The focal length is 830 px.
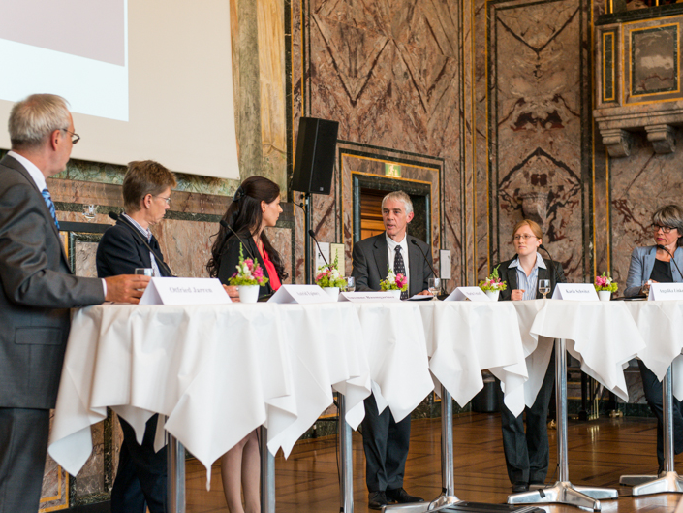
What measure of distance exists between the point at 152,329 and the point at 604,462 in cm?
406

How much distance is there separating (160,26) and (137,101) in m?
0.60

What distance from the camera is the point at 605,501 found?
4.24 meters

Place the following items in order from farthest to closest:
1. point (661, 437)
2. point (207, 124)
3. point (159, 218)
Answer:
point (207, 124)
point (661, 437)
point (159, 218)

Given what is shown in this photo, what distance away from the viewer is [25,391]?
2.42 meters

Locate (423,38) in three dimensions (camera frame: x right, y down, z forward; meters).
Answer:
(0.83, -2.21, 8.44)

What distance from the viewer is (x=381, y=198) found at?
8.54 m

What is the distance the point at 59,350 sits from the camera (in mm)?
2502

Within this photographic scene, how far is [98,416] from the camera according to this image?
243 centimetres

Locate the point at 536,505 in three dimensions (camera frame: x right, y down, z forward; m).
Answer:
(0.95, 1.22, 4.07)

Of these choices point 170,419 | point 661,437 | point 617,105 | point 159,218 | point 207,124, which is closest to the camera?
point 170,419

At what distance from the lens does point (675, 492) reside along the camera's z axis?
4.35 m

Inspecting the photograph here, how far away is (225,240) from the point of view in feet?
12.0

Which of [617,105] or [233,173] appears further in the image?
[617,105]

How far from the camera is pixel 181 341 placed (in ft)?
7.66

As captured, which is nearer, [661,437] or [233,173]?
[661,437]

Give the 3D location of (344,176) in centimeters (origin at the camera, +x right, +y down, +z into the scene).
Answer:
(3, -71, 746)

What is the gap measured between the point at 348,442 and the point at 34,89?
2.84 meters

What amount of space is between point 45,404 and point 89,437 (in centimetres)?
18

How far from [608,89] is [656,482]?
497cm

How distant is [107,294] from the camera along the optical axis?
8.24 feet

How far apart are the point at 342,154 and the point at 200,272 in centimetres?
206
